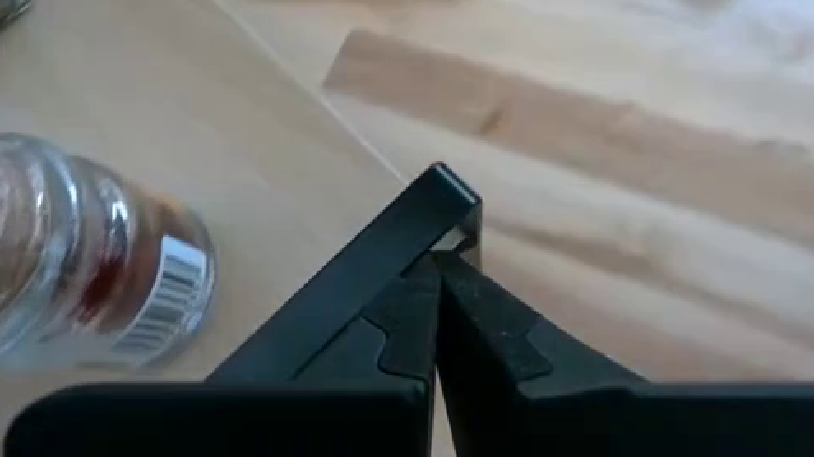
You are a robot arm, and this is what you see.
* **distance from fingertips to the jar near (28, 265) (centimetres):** 13.5
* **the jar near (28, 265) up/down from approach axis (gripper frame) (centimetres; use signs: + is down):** 2.8
